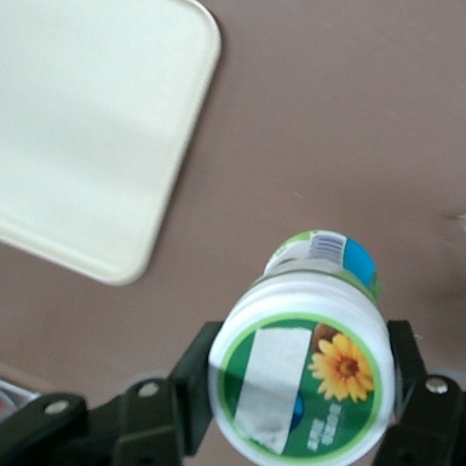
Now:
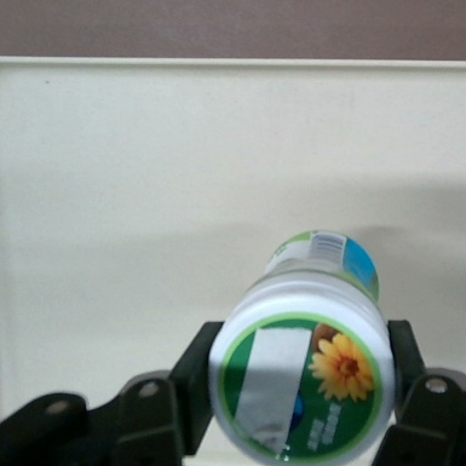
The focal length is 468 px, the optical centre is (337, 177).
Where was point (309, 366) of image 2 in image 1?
moved
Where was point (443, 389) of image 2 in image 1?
on the gripper
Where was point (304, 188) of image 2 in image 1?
[13, 19]
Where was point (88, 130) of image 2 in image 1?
out of view
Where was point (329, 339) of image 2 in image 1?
moved
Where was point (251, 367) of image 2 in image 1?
moved
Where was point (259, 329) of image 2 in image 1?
moved
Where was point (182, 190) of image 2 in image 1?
out of view
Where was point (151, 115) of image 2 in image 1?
out of view
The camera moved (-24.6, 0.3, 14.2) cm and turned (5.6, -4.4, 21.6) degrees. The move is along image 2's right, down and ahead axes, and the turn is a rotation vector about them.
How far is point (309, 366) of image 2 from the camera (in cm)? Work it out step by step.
Same point in image 1: it moved, so can't triangulate
Depth by eye ≈ 12.8 cm
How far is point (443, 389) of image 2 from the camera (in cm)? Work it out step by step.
Same point in image 1: it moves with the camera, so can't triangulate
Depth by eye ≈ 10.2 cm
